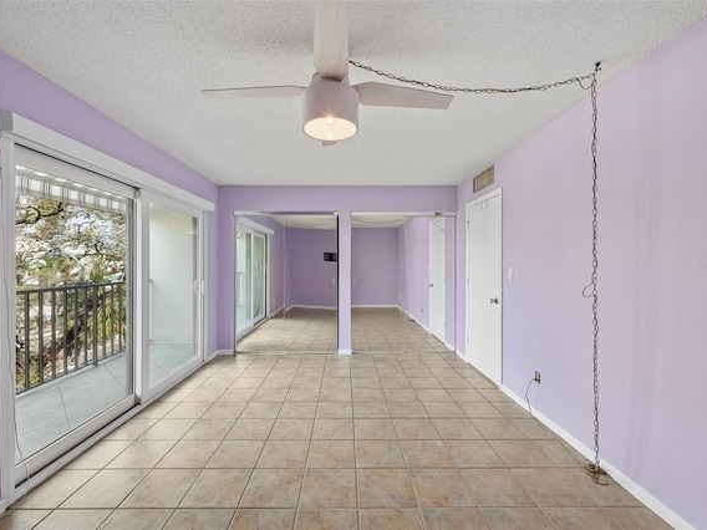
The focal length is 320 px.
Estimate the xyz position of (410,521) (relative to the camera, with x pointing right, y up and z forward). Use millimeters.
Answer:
(287, -1310, 1650)

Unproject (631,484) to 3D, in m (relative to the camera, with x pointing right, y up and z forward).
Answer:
(1.59, -1.26, 1.89)

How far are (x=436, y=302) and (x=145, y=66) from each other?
4.85 meters

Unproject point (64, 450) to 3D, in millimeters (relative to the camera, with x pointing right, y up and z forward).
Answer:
(-1945, -1248, 2097)

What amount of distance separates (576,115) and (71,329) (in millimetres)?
4805

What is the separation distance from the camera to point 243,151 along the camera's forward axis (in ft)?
10.5

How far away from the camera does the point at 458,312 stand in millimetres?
4593

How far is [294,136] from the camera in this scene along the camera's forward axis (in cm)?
285

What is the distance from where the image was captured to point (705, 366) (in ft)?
5.01

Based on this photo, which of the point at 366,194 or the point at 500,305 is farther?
the point at 366,194

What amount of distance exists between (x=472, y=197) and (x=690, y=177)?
2.61 m

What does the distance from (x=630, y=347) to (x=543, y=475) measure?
942 mm

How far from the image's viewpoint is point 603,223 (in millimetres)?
2107

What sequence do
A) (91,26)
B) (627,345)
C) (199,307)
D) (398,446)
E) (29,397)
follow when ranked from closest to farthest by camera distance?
(91,26)
(627,345)
(398,446)
(29,397)
(199,307)

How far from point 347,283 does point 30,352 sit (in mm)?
3399

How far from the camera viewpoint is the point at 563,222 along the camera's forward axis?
249cm

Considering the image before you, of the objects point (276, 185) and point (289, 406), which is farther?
point (276, 185)

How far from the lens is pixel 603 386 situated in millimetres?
2107

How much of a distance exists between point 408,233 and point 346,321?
10.8 ft

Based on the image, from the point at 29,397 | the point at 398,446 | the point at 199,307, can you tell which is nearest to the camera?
the point at 398,446

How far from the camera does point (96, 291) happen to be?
127 inches

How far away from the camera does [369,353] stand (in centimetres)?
462
